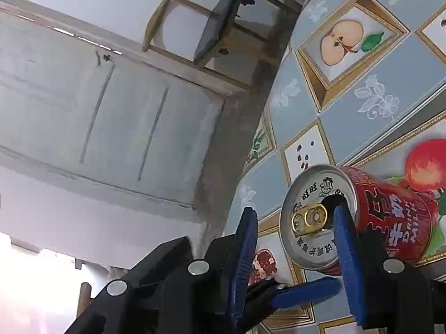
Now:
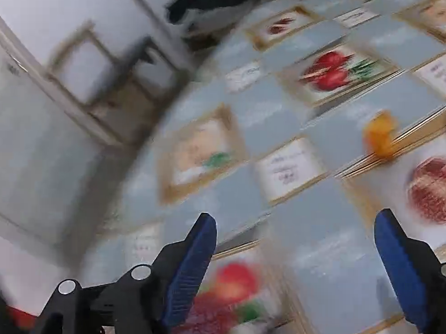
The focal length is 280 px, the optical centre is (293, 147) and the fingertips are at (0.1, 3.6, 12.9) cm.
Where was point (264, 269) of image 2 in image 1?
out of view
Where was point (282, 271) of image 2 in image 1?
out of view
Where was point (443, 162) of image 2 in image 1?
out of view
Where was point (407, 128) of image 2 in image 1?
out of view
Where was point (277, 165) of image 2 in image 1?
[445, 27]
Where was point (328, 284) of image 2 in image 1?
out of view
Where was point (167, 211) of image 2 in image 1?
[329, 108]
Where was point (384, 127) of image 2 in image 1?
out of view
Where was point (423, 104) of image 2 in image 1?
out of view
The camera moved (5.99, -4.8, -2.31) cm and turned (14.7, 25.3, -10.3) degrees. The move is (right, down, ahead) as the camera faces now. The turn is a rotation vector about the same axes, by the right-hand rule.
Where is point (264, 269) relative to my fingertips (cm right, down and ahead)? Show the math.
In image 1: out of view, so can't triangulate
Depth ~ 23.0 cm
Right of the camera ~ -2.6 cm
Down from the camera ~ 10.8 cm
From the fingertips = (right, down, depth) - fingertips = (-2.6, 10.8, 23.0) - (0.1, 3.6, 12.9) = (-2.7, 7.2, 10.1) cm
Between the fingers? no
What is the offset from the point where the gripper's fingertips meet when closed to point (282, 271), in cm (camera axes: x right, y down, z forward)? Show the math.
In image 1: out of view, so can't triangulate
Depth ~ 22.2 cm
Right of the camera ~ -0.9 cm
Down from the camera ~ 10.5 cm
From the fingertips = (right, down, depth) - fingertips = (-0.9, 10.5, 22.2) - (0.1, 3.6, 12.9) = (-1.0, 6.9, 9.3) cm
Between the fingers? no
